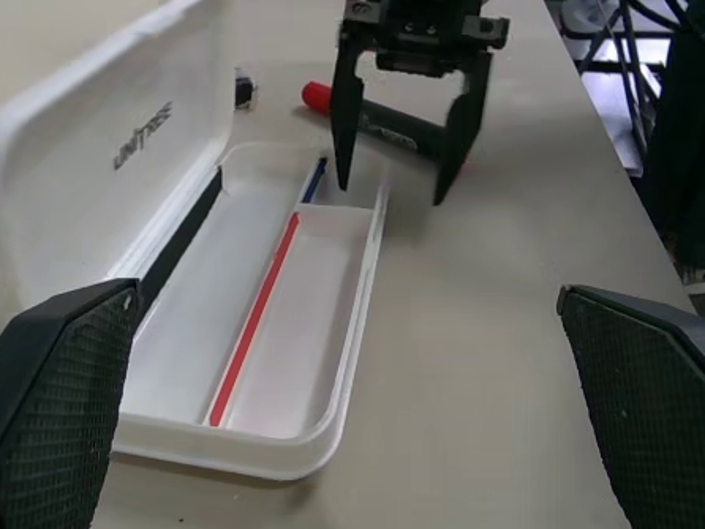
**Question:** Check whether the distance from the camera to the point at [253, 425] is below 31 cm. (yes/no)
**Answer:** Yes

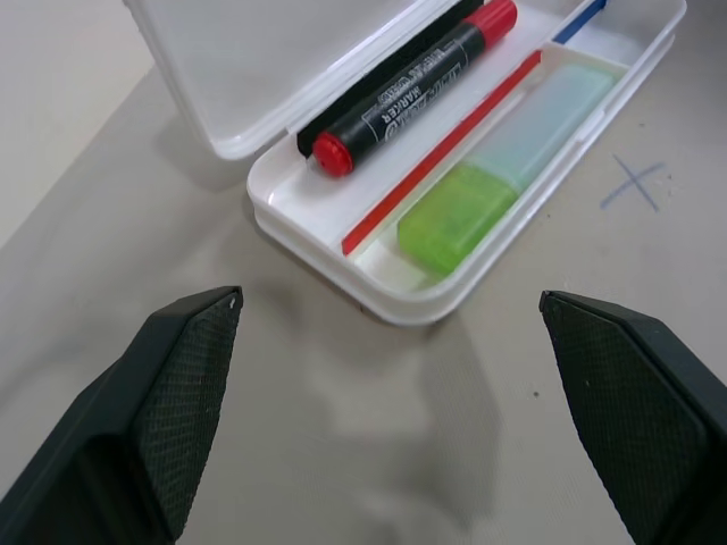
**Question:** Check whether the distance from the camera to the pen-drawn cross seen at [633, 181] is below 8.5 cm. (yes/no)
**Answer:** No

